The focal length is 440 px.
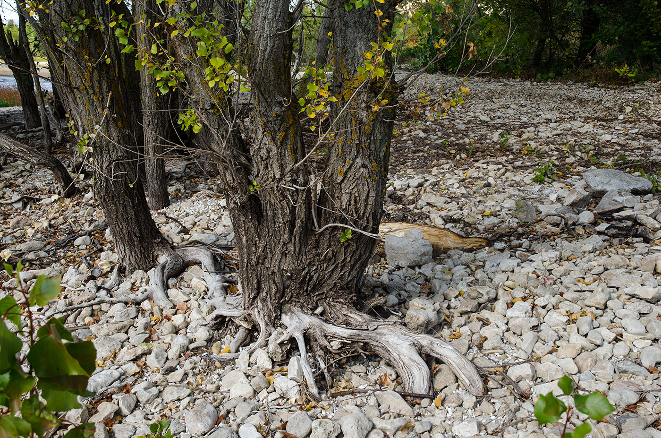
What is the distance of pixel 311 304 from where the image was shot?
299 cm

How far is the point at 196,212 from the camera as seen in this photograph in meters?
5.31

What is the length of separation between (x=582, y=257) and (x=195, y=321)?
3.10m

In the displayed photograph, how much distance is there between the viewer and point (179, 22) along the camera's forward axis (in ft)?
7.77

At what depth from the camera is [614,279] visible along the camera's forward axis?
3.11 meters

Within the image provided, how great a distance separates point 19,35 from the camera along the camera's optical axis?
7.06 metres

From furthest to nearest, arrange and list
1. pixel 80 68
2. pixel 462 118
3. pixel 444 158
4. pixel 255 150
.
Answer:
pixel 462 118, pixel 444 158, pixel 80 68, pixel 255 150

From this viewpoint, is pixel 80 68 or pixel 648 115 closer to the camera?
pixel 80 68

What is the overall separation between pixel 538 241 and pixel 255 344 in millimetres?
2688

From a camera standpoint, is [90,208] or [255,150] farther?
[90,208]

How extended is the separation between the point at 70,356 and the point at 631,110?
354 inches

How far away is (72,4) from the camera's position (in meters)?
3.25

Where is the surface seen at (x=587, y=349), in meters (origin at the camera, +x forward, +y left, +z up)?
(2.62, -1.54, -0.78)

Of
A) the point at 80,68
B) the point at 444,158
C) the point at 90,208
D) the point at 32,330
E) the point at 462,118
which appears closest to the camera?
the point at 32,330

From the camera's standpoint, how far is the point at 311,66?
98.9 inches

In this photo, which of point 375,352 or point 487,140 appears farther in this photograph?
point 487,140

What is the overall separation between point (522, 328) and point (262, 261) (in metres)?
1.76

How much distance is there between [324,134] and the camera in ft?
7.49

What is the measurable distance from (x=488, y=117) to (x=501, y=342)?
5887 mm

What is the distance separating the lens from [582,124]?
7117 mm

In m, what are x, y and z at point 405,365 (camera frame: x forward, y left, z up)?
(2.58, -0.44, -0.86)

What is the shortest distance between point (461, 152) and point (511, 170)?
1.01 metres

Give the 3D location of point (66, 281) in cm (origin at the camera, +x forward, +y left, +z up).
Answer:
(385, 231, -55)
